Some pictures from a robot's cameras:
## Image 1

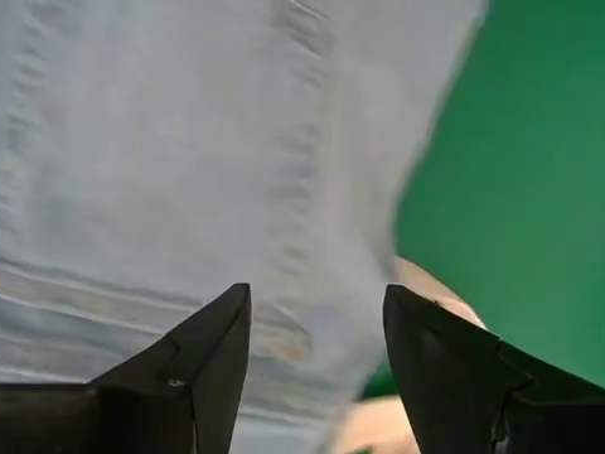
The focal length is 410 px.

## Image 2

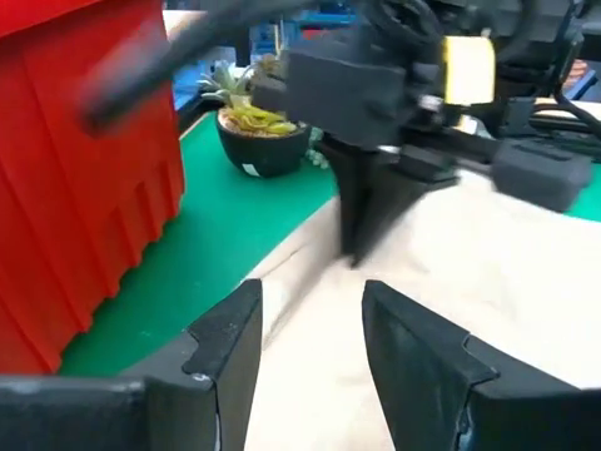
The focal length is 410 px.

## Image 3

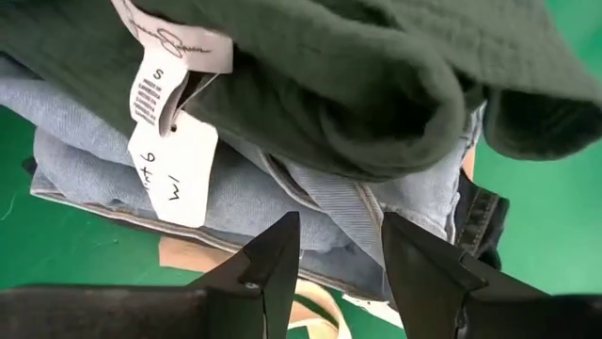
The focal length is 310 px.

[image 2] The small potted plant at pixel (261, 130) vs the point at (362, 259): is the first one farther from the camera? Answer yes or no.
Yes.
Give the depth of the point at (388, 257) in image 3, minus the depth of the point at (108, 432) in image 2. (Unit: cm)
5.4 centimetres.
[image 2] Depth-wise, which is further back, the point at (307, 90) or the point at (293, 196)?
The point at (293, 196).
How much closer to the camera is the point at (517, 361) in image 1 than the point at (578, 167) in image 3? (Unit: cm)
19.4 centimetres.
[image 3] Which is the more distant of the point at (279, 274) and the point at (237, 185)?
The point at (237, 185).
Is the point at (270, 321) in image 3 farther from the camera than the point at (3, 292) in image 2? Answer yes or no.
No.
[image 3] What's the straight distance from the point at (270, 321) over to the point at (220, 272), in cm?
1.4 centimetres.
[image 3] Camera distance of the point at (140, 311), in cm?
3.5 centimetres.
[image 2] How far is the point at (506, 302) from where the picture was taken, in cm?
30.5 centimetres.
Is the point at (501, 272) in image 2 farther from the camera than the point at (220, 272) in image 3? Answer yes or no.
Yes.
